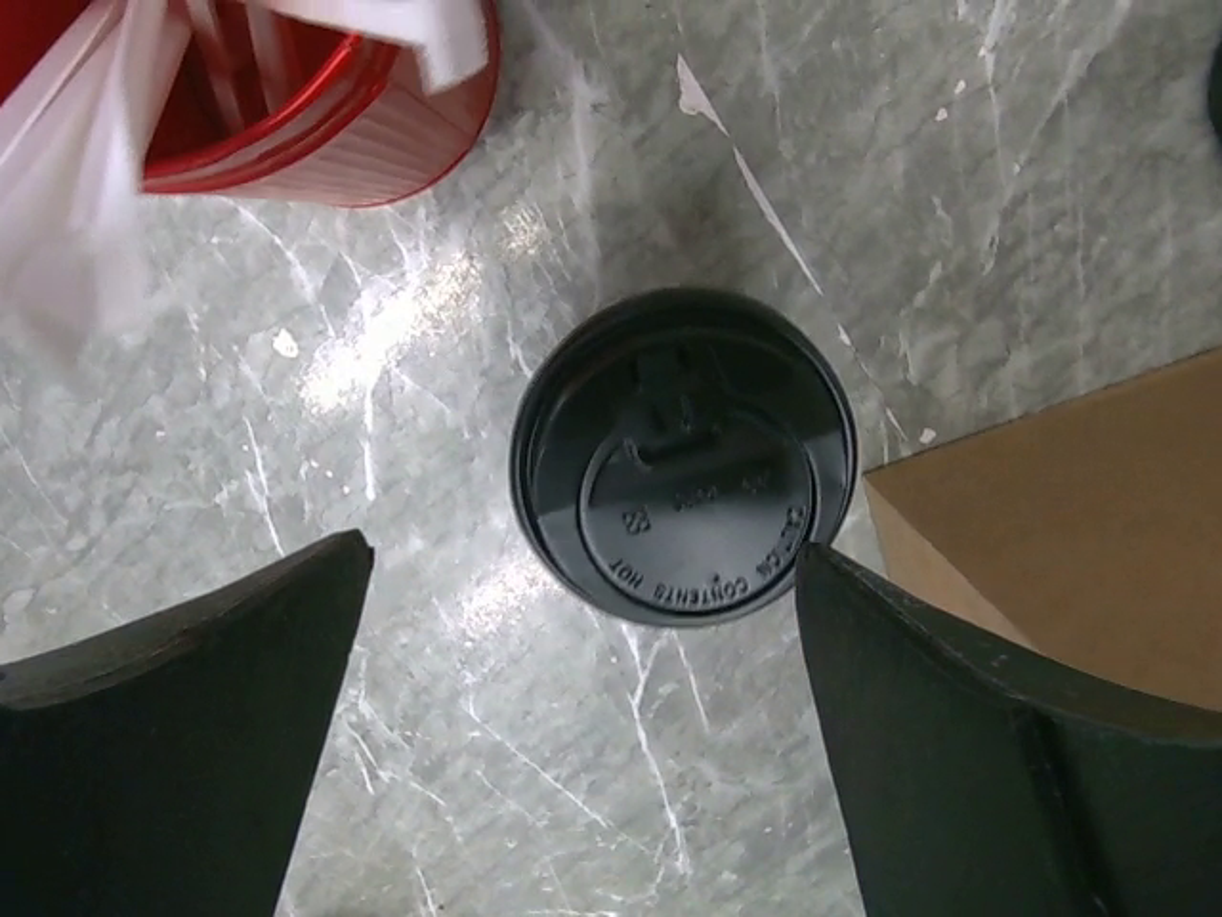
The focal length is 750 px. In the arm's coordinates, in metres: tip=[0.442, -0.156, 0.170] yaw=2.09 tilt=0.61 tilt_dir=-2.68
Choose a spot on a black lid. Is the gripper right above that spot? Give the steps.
Black lid: pixel (684, 444)
Spot straight below the gripper: (579, 495)
Offset right in the picture: about 0.026 m
Offset up in the picture: about 0.013 m
Picture right, in the arm's axes = (cos(yaw), sin(yaw)) = (cos(2.09), sin(2.09)) = (-0.496, 0.868)
Picture up, in the arm's axes = (-sin(yaw), cos(yaw)) = (-0.868, -0.496)
Move = offset right * picture right + offset up * picture up = 0.026 * (-0.496, 0.868) + 0.013 * (-0.868, -0.496) = (-0.024, 0.016) m
Goal = tip + move = (0.442, -0.156) + (-0.024, 0.016) = (0.418, -0.140) m
Length of the move = sqrt((-0.024)^2 + 0.016^2) = 0.029 m
Lined up (within 0.02 m)? 0.029 >= 0.02, so no
